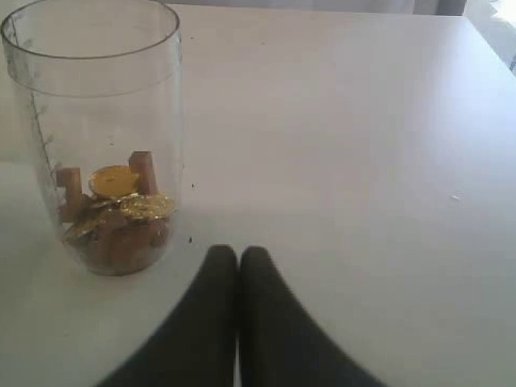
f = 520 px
the measuring cup at (94, 130) left or right of hand:
Left
the measuring cup at (94, 130) distance from lens:
26.1 centimetres
